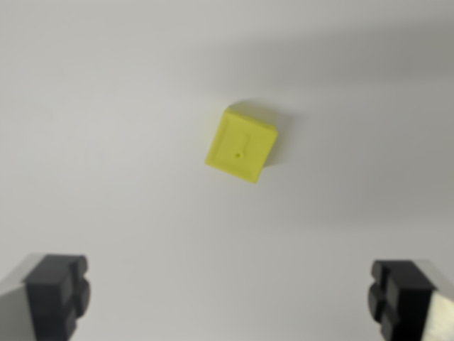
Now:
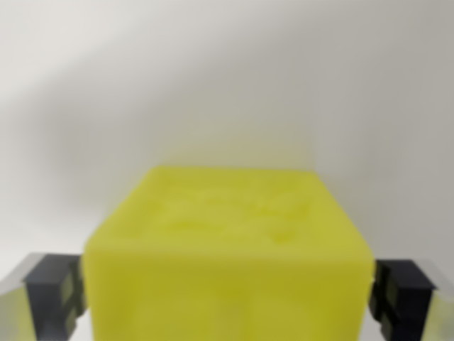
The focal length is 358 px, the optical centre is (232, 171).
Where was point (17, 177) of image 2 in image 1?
[184, 93]
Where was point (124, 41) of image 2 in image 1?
[232, 66]
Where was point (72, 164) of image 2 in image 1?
[202, 95]
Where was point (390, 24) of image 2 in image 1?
[304, 88]
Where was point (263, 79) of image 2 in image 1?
[265, 90]
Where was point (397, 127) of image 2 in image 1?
[298, 117]
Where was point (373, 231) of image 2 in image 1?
[282, 148]
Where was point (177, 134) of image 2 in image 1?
[236, 97]
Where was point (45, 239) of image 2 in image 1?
[182, 115]
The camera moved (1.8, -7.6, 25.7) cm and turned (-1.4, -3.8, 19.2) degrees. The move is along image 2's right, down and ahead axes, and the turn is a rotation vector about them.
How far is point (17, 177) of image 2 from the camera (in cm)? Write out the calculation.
Same point in image 1: (184, 93)
Lens distortion: small
With the camera's turn undone = (184, 93) rotated by (1.4, 3.8, -19.2) degrees = (183, 101)
Shift in x = 183 − 17 = 166 px
Pixels from centre = 183 − 232 = -49 px
Depth = (focal length × move right − pixels from centre × move ahead) / shift = (358 × 1.8 − (-49) × 25.7) / 166 = (644.4 − (-1259.3)) / 166 = 1903.7 / 166 = 11.5 cm
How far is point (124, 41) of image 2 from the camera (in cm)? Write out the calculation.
Same point in image 1: (232, 66)
Lens distortion: small
With the camera's turn undone = (232, 66) rotated by (1.4, 3.8, -19.2) degrees = (219, 59)
Shift in x = 219 − 124 = 95 px
Pixels from centre = 219 − 232 = -13 px
Depth = (focal length × move right − pixels from centre × move ahead) / shift = (358 × 1.8 − (-13) × 25.7) / 95 = (644.4 − (-334.1)) / 95 = 978.5 / 95 = 10.3 cm
